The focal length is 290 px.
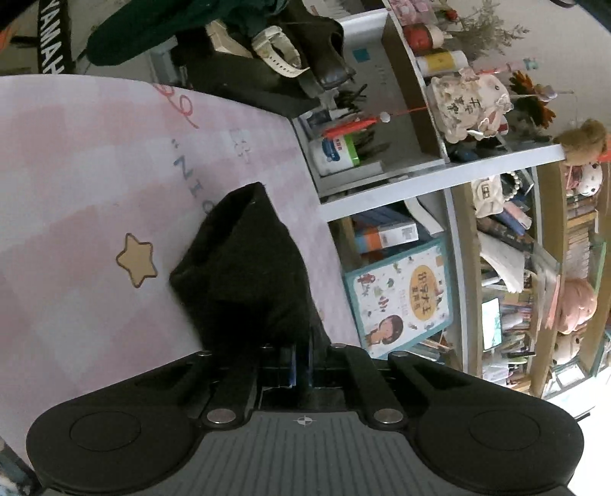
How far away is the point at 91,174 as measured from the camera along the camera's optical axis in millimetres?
95

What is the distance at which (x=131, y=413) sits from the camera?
5.3 centimetres

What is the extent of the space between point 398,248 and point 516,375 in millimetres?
669

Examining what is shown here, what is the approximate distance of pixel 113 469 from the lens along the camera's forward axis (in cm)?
3.4

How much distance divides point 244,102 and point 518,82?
0.779 meters

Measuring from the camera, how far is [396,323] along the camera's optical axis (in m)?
0.626

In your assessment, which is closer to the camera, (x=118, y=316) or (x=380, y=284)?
(x=118, y=316)

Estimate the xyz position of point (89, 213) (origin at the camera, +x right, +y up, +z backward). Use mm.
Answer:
(-90, 21, -93)

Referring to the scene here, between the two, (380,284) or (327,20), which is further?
(380,284)

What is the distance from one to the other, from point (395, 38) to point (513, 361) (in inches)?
36.68

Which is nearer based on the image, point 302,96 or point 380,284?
point 302,96

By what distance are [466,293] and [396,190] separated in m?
0.403

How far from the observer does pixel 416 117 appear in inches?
25.90

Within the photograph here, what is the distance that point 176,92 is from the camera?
16.4cm

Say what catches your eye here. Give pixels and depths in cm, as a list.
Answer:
- pink checked desk [76, 191]: 8.7 cm

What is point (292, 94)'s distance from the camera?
1.194 feet

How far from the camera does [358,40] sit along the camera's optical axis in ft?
1.933

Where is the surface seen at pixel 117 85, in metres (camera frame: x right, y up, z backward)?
(-0.105, 0.099, -0.109)
